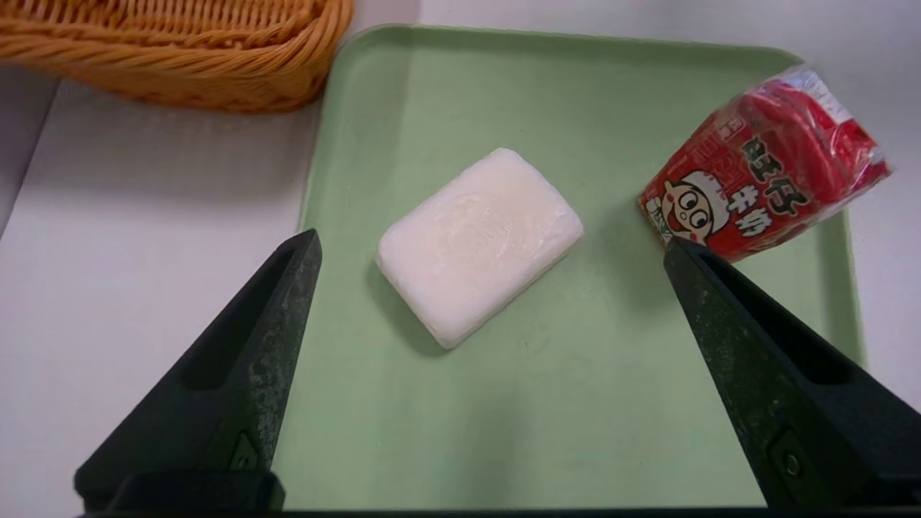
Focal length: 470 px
What gripper opening do I need for the white block at 479,243?
6.0 cm
What depth would a depth sensor at the camera report for the white block at 479,243?
20.9 cm
Measure the white block at 479,243 for me, longest side.
8.5 cm
